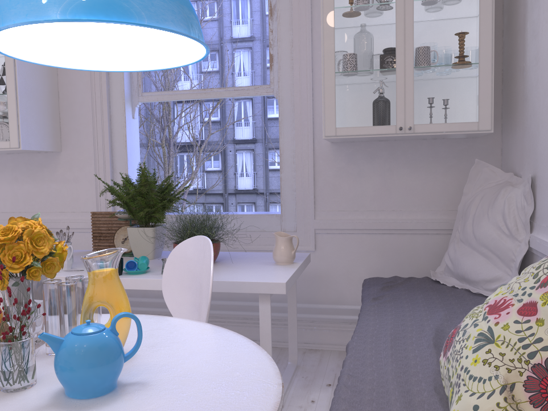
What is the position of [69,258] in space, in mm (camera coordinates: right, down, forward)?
(-990, 256, 2433)

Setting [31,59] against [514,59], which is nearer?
[31,59]

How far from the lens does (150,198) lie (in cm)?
261

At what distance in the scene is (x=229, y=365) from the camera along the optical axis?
1.17 m

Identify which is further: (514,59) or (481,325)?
(514,59)

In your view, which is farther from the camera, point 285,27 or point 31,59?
point 285,27

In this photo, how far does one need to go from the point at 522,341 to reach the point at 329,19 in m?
1.98

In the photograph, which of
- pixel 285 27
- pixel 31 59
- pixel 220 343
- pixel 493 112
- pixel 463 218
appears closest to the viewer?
pixel 220 343

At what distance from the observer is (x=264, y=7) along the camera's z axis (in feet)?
10.4

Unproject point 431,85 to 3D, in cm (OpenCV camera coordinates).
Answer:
(77, -59, 248)

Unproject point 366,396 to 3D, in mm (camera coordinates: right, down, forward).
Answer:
(243, 502, 1326)

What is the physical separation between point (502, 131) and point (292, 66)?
124cm

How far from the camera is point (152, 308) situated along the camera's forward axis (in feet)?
10.6

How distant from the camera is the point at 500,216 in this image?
2.36 m

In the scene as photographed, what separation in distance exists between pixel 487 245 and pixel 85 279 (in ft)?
5.99

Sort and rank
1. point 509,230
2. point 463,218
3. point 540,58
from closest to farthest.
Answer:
1. point 540,58
2. point 509,230
3. point 463,218

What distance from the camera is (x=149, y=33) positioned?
1.59m

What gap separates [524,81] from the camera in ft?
7.70

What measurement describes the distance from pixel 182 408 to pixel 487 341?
637 mm

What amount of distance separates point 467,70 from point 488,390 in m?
1.84

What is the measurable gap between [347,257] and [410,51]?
3.99 ft

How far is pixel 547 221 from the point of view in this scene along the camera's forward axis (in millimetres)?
2044

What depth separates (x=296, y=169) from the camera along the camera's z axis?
3046mm
